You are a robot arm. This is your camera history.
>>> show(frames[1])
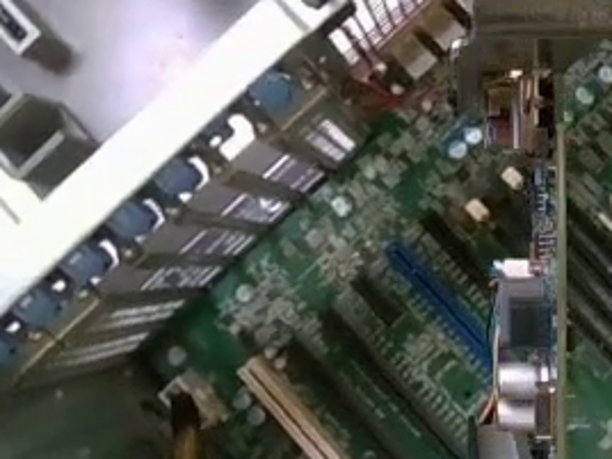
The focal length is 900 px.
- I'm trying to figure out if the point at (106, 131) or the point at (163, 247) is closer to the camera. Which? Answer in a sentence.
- The point at (163, 247) is nearer the lens.
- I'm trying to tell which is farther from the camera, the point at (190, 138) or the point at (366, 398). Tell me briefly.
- the point at (366, 398)
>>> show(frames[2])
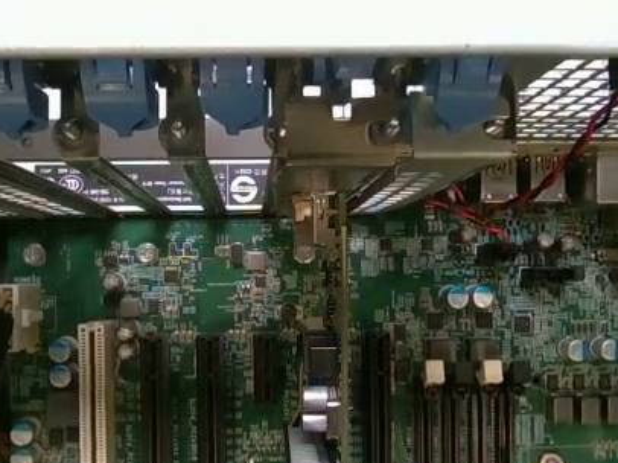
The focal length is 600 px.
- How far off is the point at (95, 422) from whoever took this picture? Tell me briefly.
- Approximately 0.203m.
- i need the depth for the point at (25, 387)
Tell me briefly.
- Estimated at 0.209m.
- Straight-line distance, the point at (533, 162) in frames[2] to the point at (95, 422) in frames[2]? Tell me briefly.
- Around 0.180m.
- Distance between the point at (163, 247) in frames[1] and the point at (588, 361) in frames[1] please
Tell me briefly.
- About 0.188m apart.
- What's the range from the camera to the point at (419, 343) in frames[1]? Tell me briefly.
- Depth: 0.396m.
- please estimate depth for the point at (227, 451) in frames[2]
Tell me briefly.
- 0.216m.
